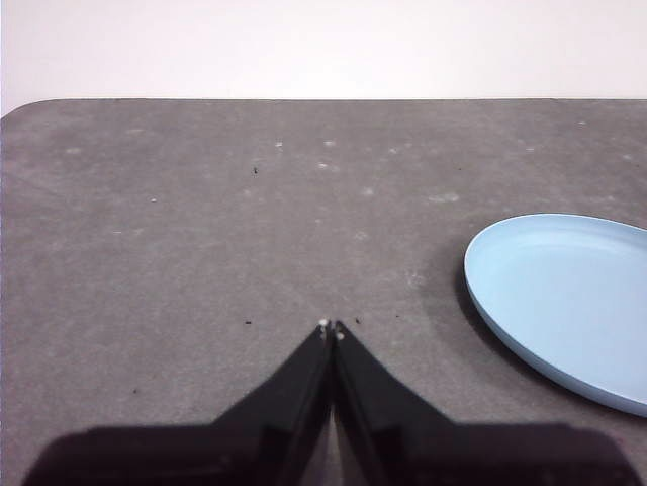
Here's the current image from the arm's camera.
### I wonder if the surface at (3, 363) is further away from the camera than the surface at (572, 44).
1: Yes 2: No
2

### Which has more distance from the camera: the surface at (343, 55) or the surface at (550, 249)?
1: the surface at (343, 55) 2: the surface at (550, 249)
1

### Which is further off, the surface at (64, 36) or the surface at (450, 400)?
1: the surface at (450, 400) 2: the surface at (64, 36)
2

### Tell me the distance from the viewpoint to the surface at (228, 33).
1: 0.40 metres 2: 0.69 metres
2

